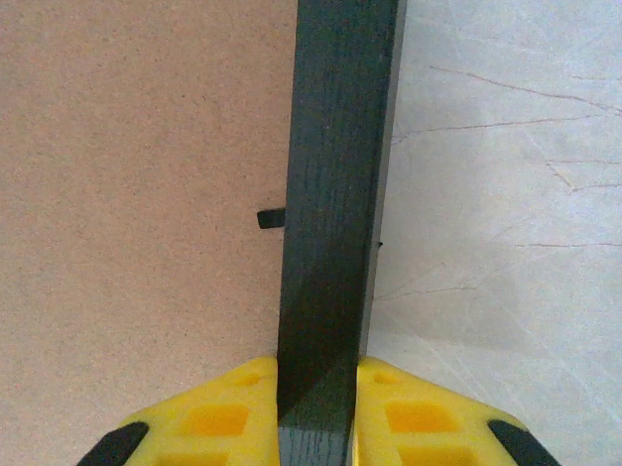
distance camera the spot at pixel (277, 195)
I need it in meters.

0.107 m.

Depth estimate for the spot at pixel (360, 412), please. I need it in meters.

0.067 m.

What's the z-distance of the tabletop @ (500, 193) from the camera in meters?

0.093 m.

